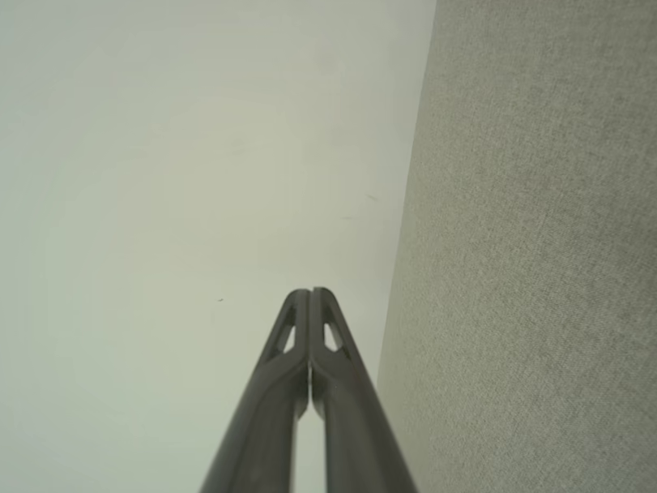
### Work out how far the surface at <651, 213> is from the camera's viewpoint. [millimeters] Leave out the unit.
141

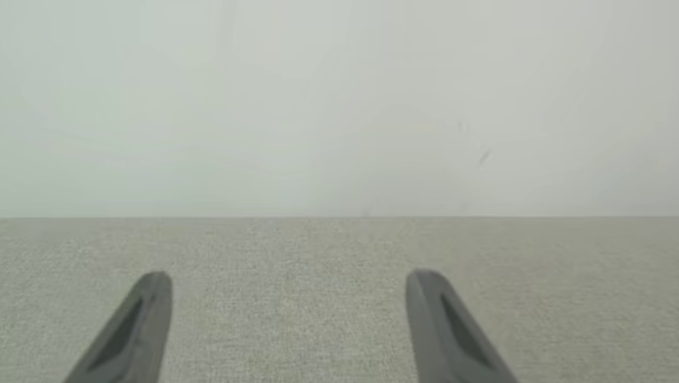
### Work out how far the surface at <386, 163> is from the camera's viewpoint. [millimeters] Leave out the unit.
632

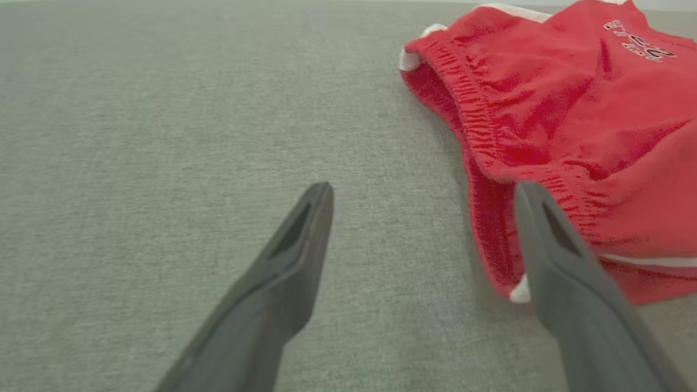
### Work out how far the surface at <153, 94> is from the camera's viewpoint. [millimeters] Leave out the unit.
282

